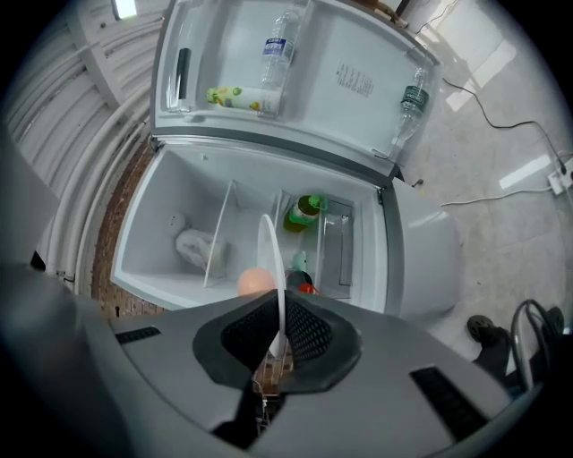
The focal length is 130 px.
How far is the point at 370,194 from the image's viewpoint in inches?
17.66

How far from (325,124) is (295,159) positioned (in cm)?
12.6

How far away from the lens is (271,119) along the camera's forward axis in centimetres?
25.8

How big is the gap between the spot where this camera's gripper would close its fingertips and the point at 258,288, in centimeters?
3.3

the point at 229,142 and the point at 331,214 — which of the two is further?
the point at 331,214

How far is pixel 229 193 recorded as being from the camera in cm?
50.4

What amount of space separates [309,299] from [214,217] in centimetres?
76.0

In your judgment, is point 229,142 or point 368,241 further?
point 368,241

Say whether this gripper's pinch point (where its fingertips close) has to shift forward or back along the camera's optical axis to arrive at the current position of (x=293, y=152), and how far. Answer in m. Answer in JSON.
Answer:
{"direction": "forward", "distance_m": 0.235}

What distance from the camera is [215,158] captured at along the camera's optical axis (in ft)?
1.296

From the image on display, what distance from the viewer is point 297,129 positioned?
282 mm

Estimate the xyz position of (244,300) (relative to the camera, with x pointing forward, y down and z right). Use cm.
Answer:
(8.2, 4.9, -2.8)

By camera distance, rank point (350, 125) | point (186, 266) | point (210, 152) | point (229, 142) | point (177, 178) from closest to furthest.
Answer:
point (350, 125)
point (229, 142)
point (210, 152)
point (177, 178)
point (186, 266)

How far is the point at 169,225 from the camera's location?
0.427 m

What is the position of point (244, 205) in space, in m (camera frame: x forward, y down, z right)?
(0.714, -0.116, -0.226)

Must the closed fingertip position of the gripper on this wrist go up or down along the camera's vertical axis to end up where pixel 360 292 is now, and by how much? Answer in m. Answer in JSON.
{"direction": "down", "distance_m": 0.174}

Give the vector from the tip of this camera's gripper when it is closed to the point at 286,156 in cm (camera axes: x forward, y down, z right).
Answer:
(25.2, -25.3, 0.9)

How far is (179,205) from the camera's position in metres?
0.469

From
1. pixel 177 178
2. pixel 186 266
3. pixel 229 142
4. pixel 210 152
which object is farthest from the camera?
pixel 186 266

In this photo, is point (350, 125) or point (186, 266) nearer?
point (350, 125)

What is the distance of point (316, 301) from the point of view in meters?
0.081

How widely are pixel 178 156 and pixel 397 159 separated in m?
0.709

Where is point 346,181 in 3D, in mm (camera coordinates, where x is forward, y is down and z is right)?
(427, -156, 207)

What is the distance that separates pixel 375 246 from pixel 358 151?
0.294 metres

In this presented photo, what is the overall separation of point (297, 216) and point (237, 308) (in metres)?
0.486

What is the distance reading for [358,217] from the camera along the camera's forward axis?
1.641 feet

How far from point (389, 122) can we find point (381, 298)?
50.1 cm
